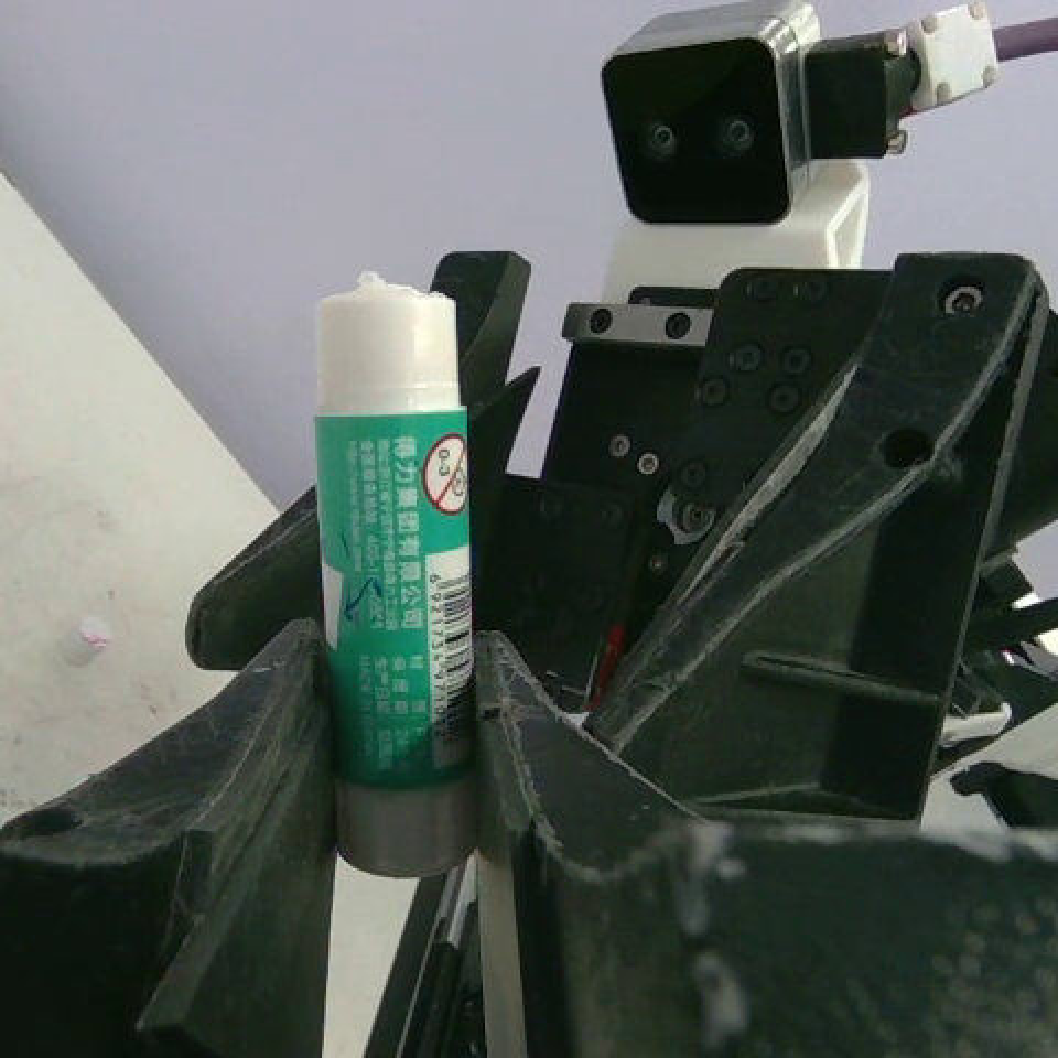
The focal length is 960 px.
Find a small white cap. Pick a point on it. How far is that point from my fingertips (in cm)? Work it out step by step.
Where the fingertips would meet: pixel (402, 649), depth ~ 14.9 cm
Small white cap: pixel (384, 325), depth ~ 11.3 cm
Forward = object depth - fingertip depth = 11.3 - 14.9 = -3.6 cm
Right of the fingertips ~ -0.1 cm
Down from the fingertips ~ -4.2 cm
Straight-line distance = sqrt(forward**2 + right**2 + down**2) = sqrt((-3.6)**2 + (-0.1)**2 + (-4.2)**2) = 5.5 cm
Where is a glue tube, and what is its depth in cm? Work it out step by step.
Pixel: (391, 417)
Edges: (385, 282), (407, 877)
Apparent size = sqrt((407 - 385)**2 + (877 - 282)**2) = 595 px
Physical size ~ 7.5 cm
Depth = focal length * physical size / apparent size = 960 * 7.5 / 595 = 12.1 cm
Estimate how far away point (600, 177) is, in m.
0.69
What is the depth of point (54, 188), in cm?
77.1
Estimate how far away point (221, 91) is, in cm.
71.9
